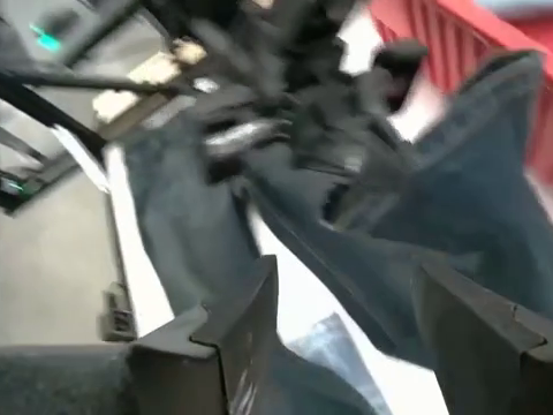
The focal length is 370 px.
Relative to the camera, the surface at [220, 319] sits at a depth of 6.7 cm.
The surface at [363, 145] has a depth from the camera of 21.6 cm.
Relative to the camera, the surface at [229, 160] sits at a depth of 23.8 cm.
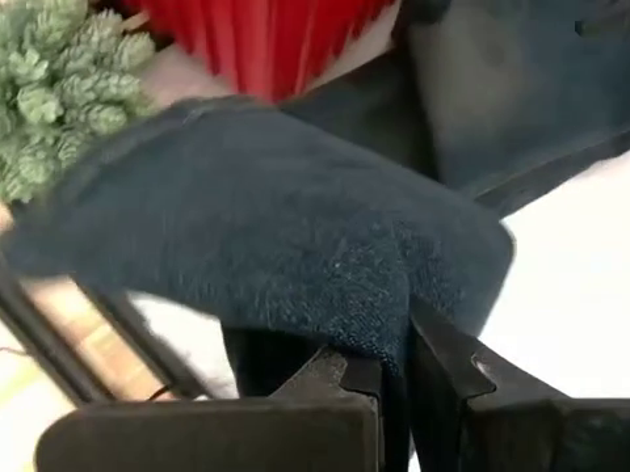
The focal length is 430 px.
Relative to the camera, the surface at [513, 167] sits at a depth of 36.6 cm.
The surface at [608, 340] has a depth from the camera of 41.3 cm.
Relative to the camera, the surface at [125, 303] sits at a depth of 35.7 cm.
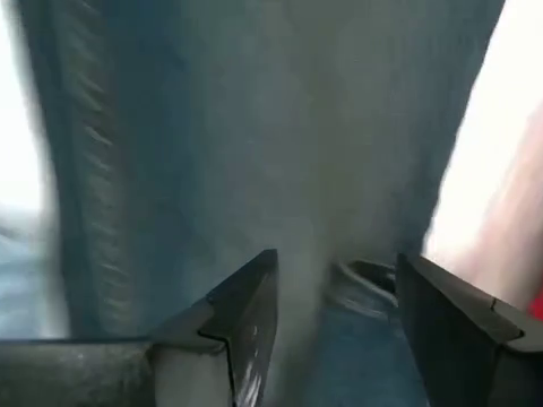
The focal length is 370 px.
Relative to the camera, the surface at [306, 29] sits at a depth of 16.0 cm.
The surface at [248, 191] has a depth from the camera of 18.3 cm.
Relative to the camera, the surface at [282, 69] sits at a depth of 16.5 cm.
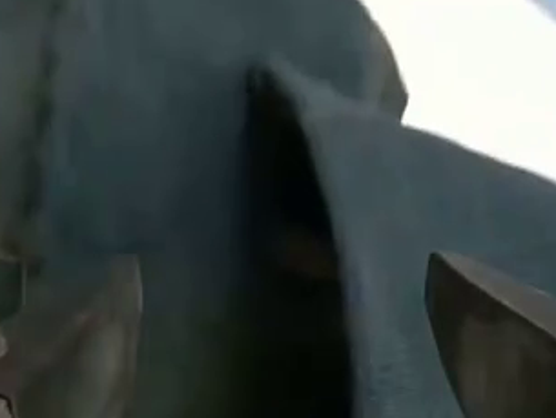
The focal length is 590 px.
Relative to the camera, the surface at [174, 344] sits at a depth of 24.2 cm.
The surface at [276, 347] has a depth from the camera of 25.8 cm.
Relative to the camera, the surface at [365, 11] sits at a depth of 32.1 cm.
